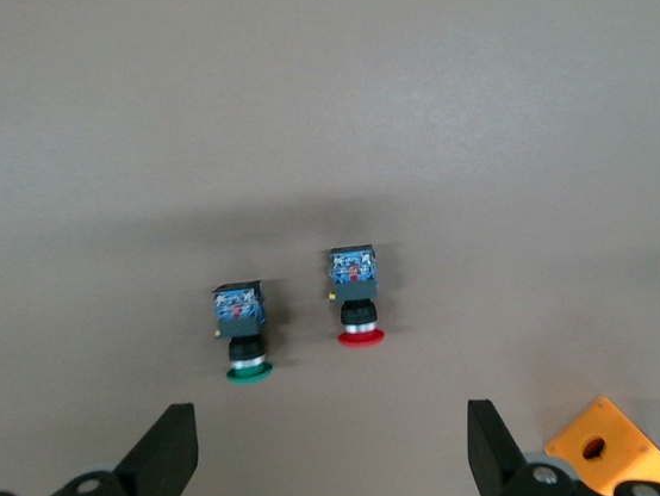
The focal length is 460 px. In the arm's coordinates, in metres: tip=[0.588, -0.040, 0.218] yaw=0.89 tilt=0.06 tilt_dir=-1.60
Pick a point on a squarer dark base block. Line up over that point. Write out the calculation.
Squarer dark base block: at (354, 268)
Spot straight below the gripper: (358, 278)
Error right in the image ~ -0.003 m
Error up in the image ~ 0.009 m
Image right, in the arm's axes = (cos(yaw), sin(yaw)) = (cos(0.89), sin(0.89)) = (0.629, 0.777)
Image up, in the arm's axes = (-sin(yaw), cos(yaw)) = (-0.777, 0.629)
Move = error right * image right + error up * image up = -0.003 * (0.629, 0.777) + 0.009 * (-0.777, 0.629) = (-0.009, 0.003) m
Target = tip + move = (0.588, -0.040) + (-0.009, 0.003) = (0.579, -0.037) m
Length of the move = sqrt((-0.009)**2 + 0.003**2) = 0.009 m
Lined up before the move (within 0.02 m)? 0.009 < 0.02, so yes
